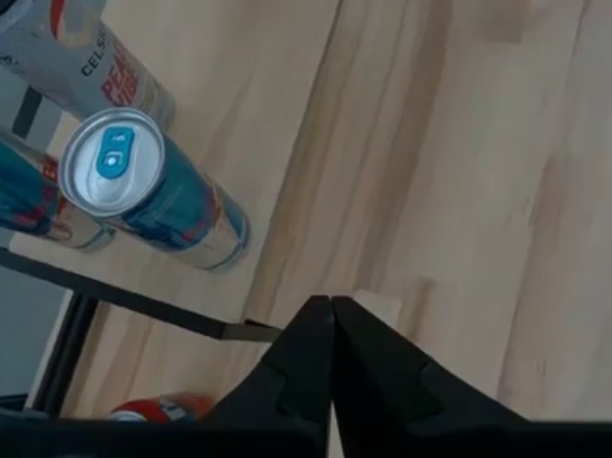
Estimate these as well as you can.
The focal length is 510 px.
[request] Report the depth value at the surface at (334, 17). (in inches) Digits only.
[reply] 14.6
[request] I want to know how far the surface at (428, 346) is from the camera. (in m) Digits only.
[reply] 0.442
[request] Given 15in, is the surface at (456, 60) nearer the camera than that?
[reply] No.
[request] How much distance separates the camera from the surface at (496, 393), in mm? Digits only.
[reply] 424
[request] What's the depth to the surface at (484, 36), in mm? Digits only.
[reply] 502
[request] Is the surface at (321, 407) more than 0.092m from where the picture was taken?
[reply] No.
